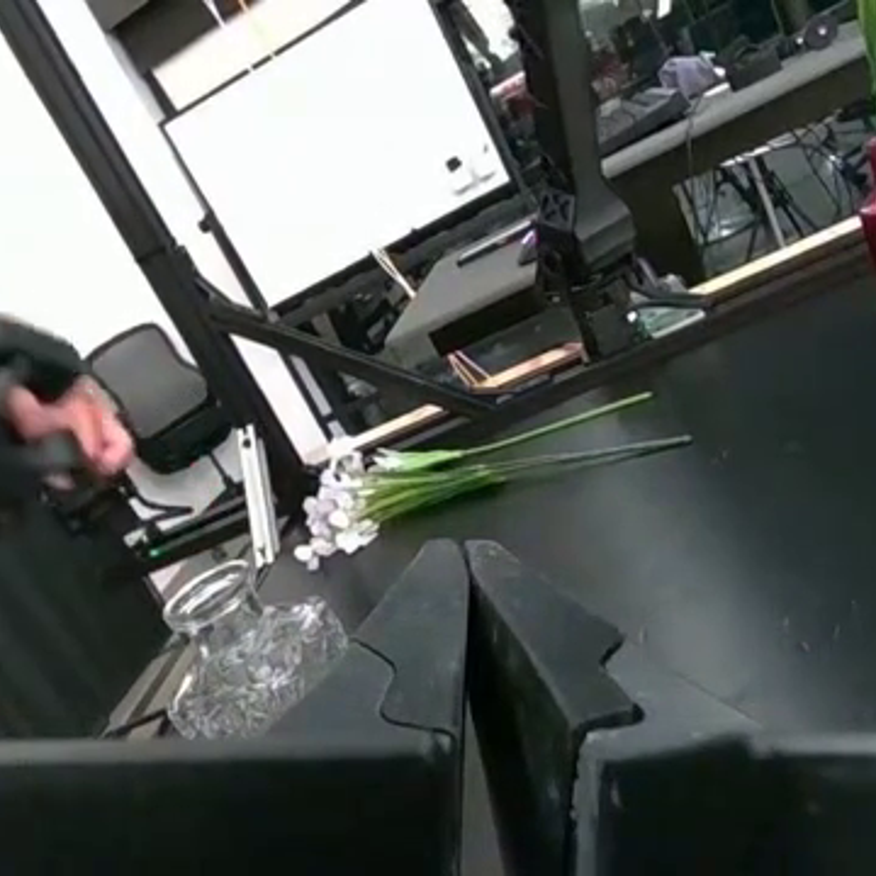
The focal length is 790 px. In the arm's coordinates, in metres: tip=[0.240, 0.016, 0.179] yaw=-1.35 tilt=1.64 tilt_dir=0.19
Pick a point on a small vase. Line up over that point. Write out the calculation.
Small vase: pixel (268, 646)
Going straight down, the gripper lands: below the picture
Gap right in the picture ≈ -0.126 m
Gap up in the picture ≈ 0.215 m
Picture right, in the arm's axes = (cos(yaw), sin(yaw)) = (cos(-1.35), sin(-1.35)) = (0.219, -0.976)
Picture up, in the arm's axes = (-sin(yaw), cos(yaw)) = (0.976, 0.219)
Move = gap right × picture right + gap up × picture up = -0.126 × (0.219, -0.976) + 0.215 × (0.976, 0.219) = (0.182, 0.170) m
Target = tip + move = (0.240, 0.016) + (0.182, 0.170) = (0.422, 0.186) m
Distance to move = √(0.182² + 0.170²) = 0.249 m
Lined up already (within 0.02 m)? 0.249 ≥ 0.02, so no
